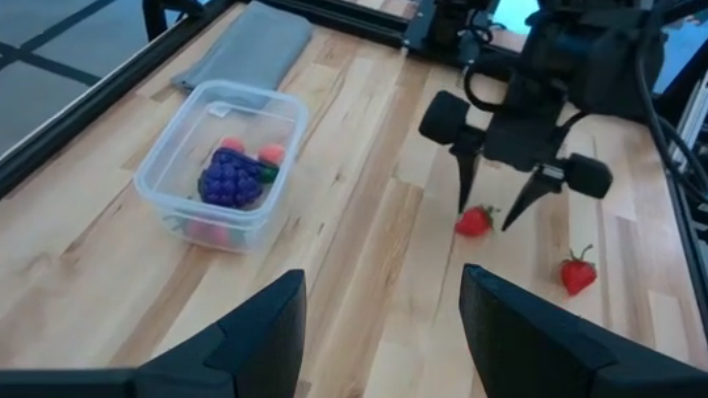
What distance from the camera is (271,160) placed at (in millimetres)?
476

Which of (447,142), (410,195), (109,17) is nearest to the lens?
(447,142)

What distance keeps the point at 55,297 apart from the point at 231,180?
0.609 ft

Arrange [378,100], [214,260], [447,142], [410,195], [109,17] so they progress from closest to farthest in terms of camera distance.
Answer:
[214,260] < [447,142] < [410,195] < [378,100] < [109,17]

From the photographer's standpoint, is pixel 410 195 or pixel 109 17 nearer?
pixel 410 195

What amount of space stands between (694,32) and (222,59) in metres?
0.69

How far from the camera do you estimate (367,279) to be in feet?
1.40

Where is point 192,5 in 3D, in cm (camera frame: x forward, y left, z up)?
(65.4, 24.9, 29.7)

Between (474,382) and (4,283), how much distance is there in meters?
0.43

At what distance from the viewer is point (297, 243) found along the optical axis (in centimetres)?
44.0

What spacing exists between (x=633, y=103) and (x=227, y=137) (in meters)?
0.42

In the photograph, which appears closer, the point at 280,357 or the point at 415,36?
the point at 280,357

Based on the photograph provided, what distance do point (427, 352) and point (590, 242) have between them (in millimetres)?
260

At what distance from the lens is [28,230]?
399 mm

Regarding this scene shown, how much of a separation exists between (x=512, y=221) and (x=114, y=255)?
405 millimetres

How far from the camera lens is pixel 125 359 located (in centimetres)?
33.9

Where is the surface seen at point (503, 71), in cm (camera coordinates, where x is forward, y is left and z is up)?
(69.2, -23.9, 20.3)

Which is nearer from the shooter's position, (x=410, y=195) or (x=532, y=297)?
(x=532, y=297)

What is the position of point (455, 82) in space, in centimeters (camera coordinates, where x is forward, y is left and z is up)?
(68.5, -16.0, 18.5)

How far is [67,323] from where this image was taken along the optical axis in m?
0.35

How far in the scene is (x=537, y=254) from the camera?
1.578 feet

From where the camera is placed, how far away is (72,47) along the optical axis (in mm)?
2016

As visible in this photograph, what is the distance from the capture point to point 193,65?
1.965 ft
